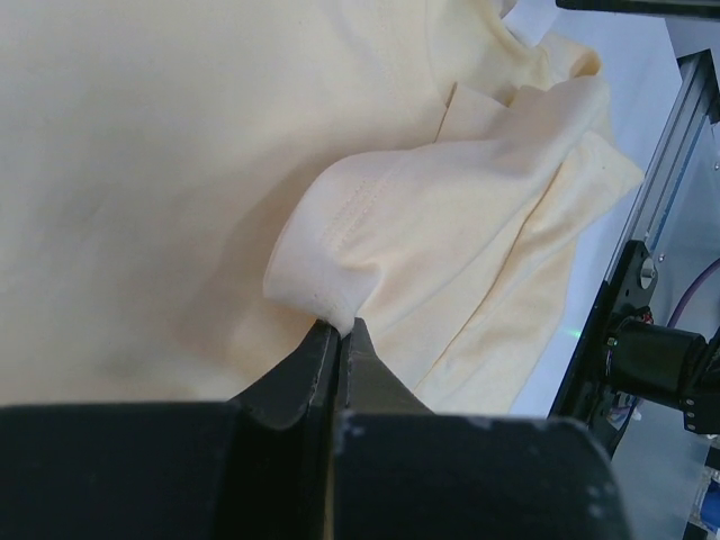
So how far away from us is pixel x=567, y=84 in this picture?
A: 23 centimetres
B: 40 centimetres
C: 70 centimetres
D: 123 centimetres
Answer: A: 23 centimetres
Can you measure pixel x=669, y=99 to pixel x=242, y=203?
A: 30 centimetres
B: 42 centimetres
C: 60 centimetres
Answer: B: 42 centimetres
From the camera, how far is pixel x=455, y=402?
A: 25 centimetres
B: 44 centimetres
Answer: A: 25 centimetres
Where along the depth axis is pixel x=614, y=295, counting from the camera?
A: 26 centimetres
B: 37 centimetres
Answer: B: 37 centimetres
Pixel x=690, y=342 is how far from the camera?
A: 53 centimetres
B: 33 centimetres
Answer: B: 33 centimetres
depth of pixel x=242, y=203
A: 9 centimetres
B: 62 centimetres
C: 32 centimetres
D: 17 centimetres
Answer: D: 17 centimetres
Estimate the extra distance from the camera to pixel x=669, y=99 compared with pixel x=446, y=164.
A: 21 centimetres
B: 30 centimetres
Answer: A: 21 centimetres
